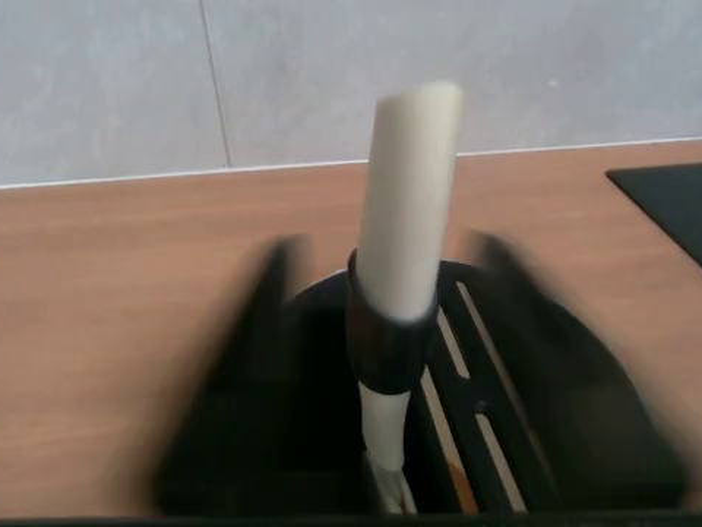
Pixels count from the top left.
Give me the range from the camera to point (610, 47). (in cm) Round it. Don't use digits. sixty-seven centimetres
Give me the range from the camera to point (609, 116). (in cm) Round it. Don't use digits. seventy-four centimetres
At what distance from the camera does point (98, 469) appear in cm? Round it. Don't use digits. thirty-three centimetres
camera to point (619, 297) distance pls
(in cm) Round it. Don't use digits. forty-nine centimetres
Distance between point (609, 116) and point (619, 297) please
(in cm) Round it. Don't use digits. thirty-nine centimetres
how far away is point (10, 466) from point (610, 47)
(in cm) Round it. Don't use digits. eighty-two centimetres
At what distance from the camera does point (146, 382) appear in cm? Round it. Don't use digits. thirty-nine centimetres
